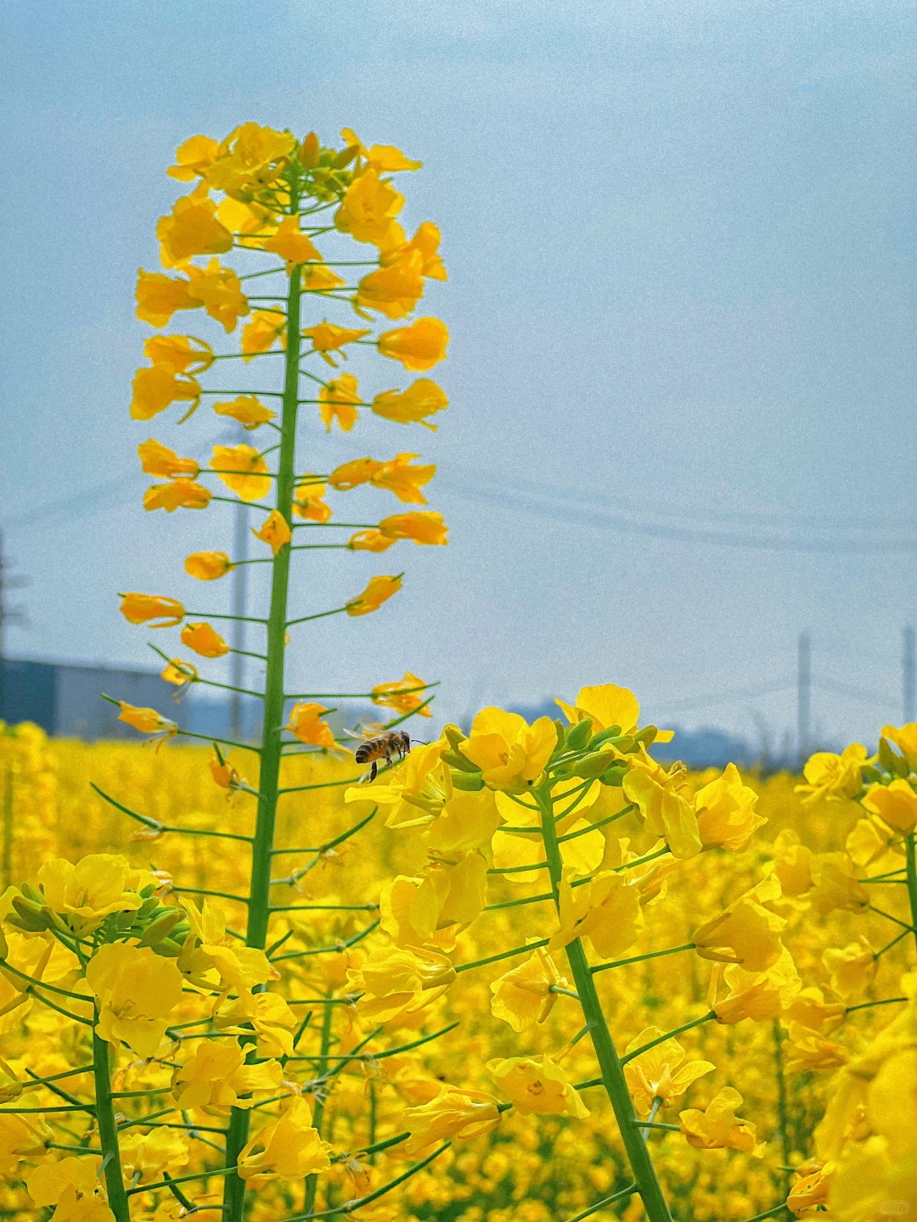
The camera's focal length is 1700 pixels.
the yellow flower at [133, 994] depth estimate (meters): 0.299
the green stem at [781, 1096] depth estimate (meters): 0.466
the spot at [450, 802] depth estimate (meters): 0.286
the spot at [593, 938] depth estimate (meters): 0.287
